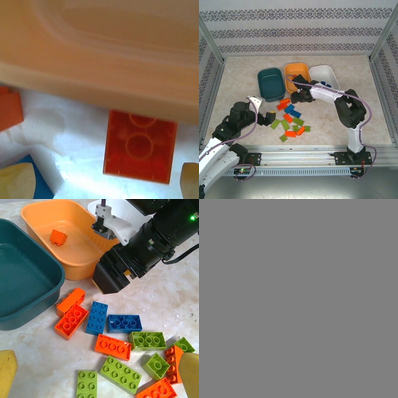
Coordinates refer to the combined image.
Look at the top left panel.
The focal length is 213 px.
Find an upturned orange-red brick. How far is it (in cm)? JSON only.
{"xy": [140, 146], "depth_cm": 10.1}
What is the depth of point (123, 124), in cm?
10.1
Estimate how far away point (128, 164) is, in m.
0.103
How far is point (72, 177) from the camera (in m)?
0.131
